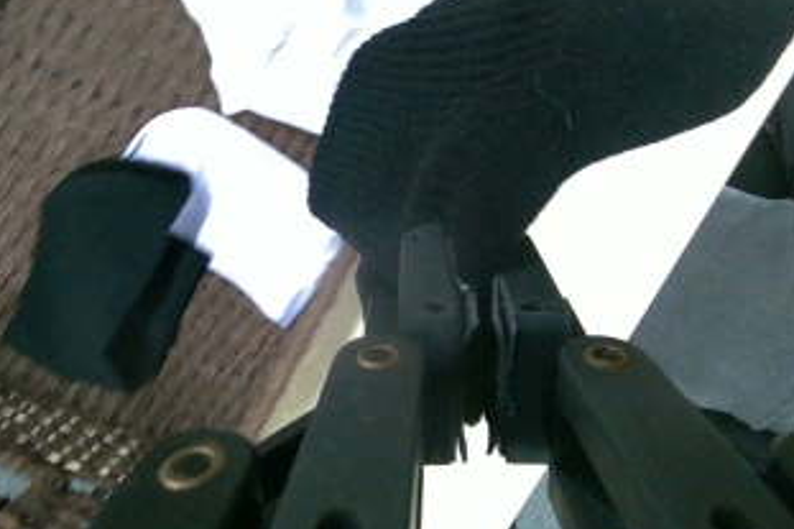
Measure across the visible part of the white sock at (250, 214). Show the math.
Physical span ≈ 13.4 cm
Endpoints: (145, 128), (321, 272)
Apparent span = √((321 − 145)² + (272 − 128)²) = 227 px
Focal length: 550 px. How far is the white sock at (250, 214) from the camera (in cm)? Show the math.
Distance = focal length × physical span / apparent span = 550 × 13.4 / 227 = 32.5 cm
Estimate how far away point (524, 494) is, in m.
0.378
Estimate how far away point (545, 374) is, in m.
0.081
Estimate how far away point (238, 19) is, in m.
0.306
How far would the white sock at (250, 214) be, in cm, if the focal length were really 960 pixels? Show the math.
Distance = focal length × physical span / apparent span = 960 × 13.4 / 227 = 56.7 cm
